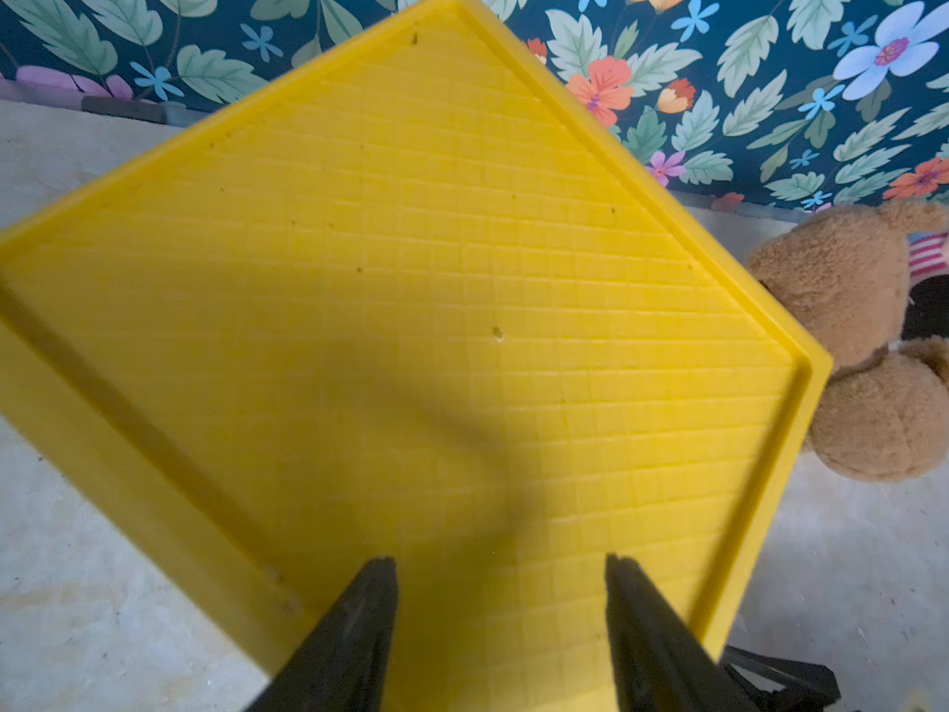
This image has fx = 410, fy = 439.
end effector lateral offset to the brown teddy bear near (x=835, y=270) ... right by 10.9 inches
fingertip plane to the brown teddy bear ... 10.7 inches
